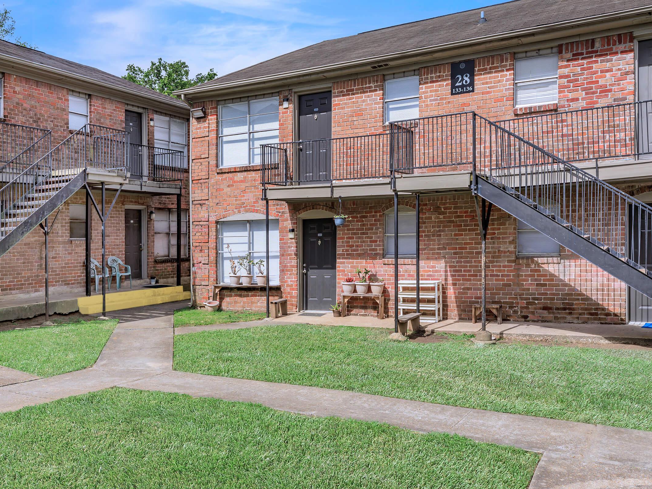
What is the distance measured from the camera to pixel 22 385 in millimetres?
6800

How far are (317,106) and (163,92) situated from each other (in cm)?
2535

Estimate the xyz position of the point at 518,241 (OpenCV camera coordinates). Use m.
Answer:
(3.86, -0.06, 11.23)

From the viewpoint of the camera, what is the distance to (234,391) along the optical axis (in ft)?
21.0

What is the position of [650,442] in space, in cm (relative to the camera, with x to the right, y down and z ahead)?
(276, 168, 479)

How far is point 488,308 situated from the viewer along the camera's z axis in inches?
438

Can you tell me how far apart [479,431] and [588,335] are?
5203mm

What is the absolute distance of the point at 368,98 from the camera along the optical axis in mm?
12499

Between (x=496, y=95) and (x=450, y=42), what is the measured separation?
1408 millimetres

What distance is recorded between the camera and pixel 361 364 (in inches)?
305

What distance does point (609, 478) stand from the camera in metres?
4.09

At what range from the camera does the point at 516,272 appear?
36.4ft

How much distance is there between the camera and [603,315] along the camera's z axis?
34.2 ft

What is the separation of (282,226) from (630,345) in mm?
7616

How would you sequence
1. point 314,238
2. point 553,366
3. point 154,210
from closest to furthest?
point 553,366 → point 314,238 → point 154,210

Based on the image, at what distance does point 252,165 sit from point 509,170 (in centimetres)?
644

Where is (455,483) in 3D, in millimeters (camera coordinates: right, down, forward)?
(920, 1701, 3968)

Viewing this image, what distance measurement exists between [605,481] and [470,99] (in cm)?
882

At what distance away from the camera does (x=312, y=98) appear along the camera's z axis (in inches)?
524

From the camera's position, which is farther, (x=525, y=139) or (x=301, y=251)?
(x=301, y=251)

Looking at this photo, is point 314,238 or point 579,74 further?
point 314,238

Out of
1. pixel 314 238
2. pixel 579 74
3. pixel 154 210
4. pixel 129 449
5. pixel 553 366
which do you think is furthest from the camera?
pixel 154 210

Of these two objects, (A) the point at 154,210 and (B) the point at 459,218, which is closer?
(B) the point at 459,218
